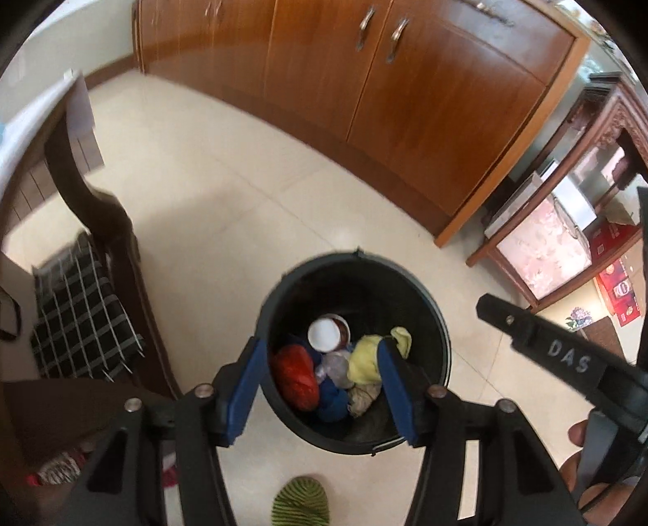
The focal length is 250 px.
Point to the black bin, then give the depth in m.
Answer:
[444,351], 0.283 m

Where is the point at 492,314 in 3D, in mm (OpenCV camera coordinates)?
(107, 31, 131)

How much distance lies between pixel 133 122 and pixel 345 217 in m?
1.117

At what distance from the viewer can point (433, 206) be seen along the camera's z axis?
656mm

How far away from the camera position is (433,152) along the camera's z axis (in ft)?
1.811

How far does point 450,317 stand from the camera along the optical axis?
59.5 centimetres

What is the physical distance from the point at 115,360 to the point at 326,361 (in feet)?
1.179

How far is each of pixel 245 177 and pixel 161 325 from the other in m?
0.479

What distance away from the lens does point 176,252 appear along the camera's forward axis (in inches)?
20.90

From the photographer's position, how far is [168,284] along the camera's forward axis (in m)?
0.487

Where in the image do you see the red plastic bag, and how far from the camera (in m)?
[295, 378], 0.336 m

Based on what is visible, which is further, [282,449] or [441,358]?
[282,449]

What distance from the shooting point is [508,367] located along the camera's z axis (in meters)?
0.552

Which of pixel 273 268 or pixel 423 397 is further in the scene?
pixel 273 268

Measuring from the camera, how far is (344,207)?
70.8 centimetres

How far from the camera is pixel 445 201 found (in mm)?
616

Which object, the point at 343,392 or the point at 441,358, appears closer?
the point at 441,358

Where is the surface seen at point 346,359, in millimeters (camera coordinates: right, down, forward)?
(36, 153, 376)

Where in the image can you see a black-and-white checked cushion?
(79, 310)

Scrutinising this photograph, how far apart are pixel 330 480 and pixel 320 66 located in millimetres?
1011
